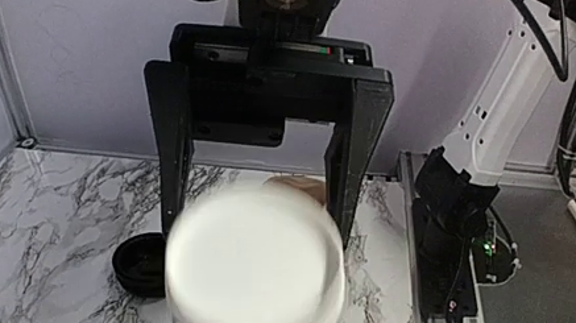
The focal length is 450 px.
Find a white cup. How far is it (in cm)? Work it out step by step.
Position in the image: (253, 264)
Endpoints: (170, 310), (342, 310)
Apparent size = 342 − 170 = 172 px
Actual size ≈ 5.8 cm
Distance from the camera = focal length × actual size / apparent size = 450 × 5.8 / 172 = 15.2 cm
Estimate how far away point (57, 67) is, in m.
0.72
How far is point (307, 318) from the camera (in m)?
0.14
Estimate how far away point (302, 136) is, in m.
0.72
